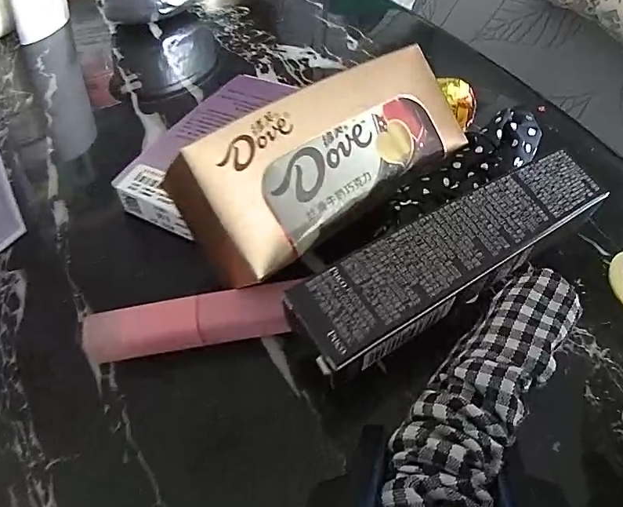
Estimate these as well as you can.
depth of pixel (285, 492)
A rough figure will do.
=> It's roughly 122 mm from the lens.
what is distance of the chocolate box at pixel (310, 162) to the camera
A rough figure will do.
=> The depth is 142 mm.
distance camera pixel (212, 379)
A rough figure will do.
=> The camera is 145 mm from pixel (212, 379).
Can you estimate how far the checked scrunchie at pixel (475, 406) is from the chocolate box at pixel (310, 162)? A rough figure will do.
=> It comes to 83 mm.
Can you tell how far the checked scrunchie at pixel (475, 406) is from the camera? A rough figure will do.
=> That's 99 mm.
In terms of distance from the camera, does pixel (511, 23) exceed pixel (233, 96)? True or false?
=> true
